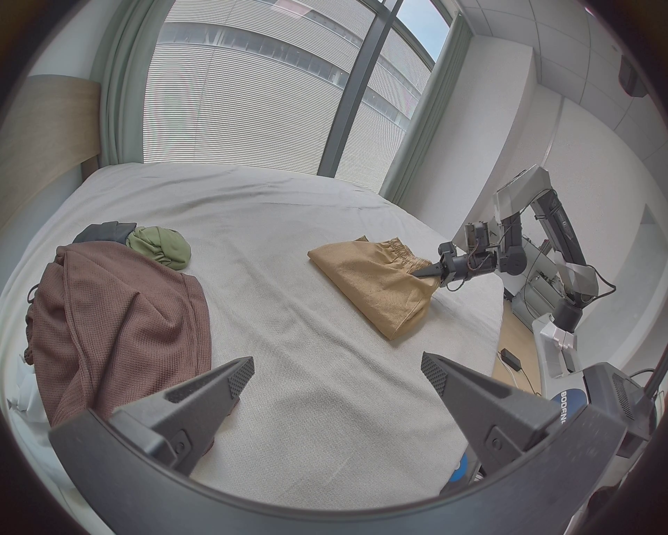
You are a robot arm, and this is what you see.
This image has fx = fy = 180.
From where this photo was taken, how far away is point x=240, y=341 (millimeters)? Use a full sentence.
The distance between the lens and point x=240, y=341 is 211 mm.

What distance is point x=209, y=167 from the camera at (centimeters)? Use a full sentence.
From where the picture was taken, point x=209, y=167 is about 75.7 cm away.

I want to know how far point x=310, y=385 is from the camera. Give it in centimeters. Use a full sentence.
The camera is separated from point x=310, y=385 by 19.8 cm.

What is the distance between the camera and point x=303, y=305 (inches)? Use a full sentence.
From the lens, point x=303, y=305 is about 11.6 in away.

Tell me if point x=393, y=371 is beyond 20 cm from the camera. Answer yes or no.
Yes

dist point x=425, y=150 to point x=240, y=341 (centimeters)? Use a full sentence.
Measured in 3D, the distance from point x=425, y=150 to point x=240, y=341 is 237.5 cm.

